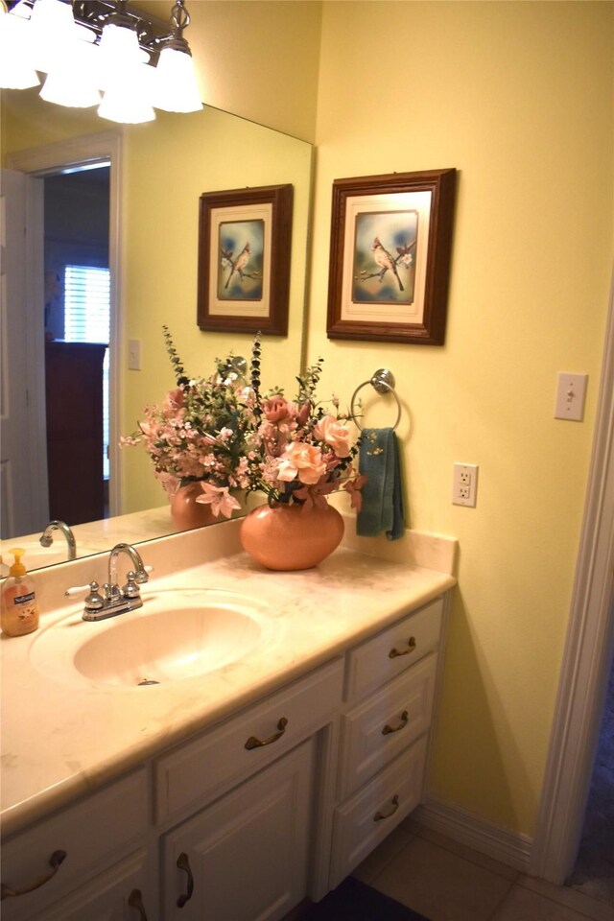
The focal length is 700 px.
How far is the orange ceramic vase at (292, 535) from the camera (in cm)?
179.6
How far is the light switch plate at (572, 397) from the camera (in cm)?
168.6
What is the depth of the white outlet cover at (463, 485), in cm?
187.5
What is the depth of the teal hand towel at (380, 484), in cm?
195.0
